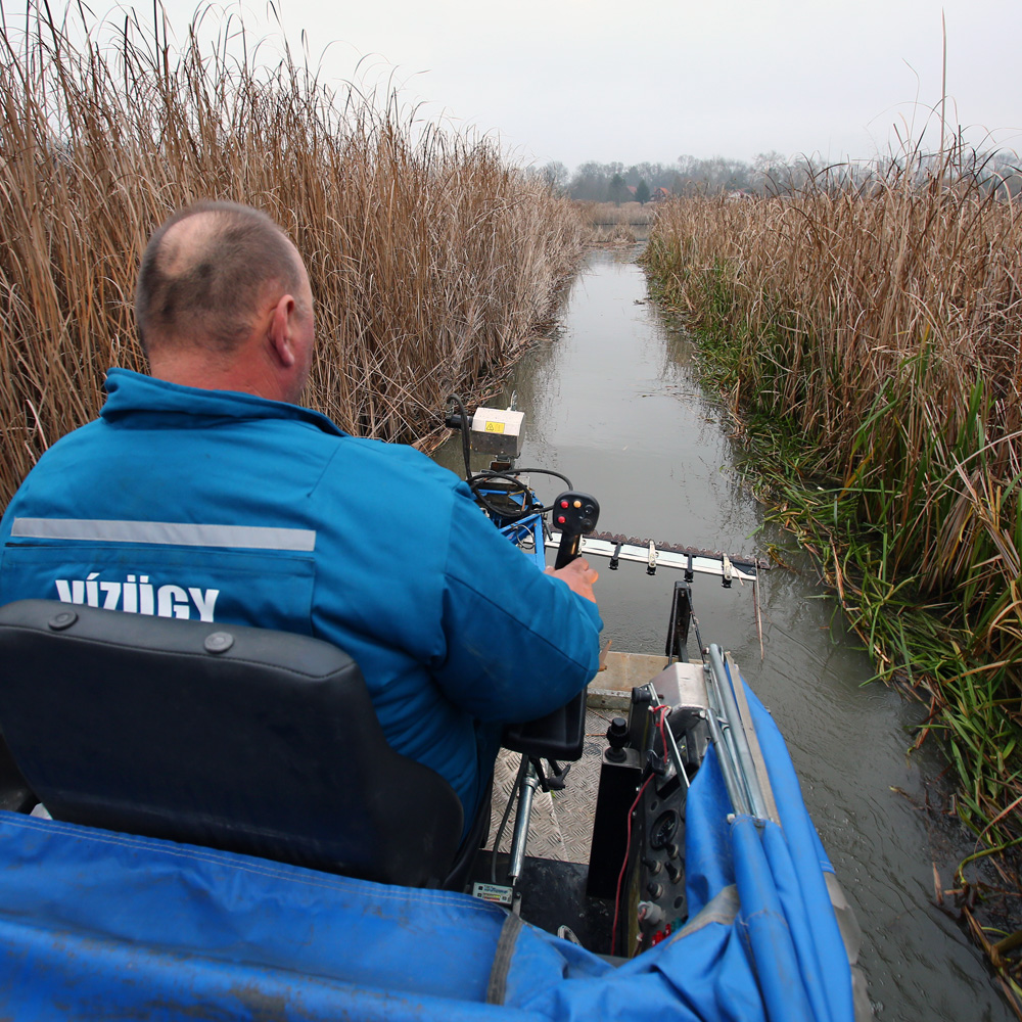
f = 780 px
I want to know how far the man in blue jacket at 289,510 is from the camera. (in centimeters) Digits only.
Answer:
79.3
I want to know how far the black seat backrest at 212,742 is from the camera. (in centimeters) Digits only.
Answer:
73.6
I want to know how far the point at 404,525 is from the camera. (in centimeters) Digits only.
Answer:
81.6
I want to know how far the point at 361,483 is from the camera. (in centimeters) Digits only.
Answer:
81.9
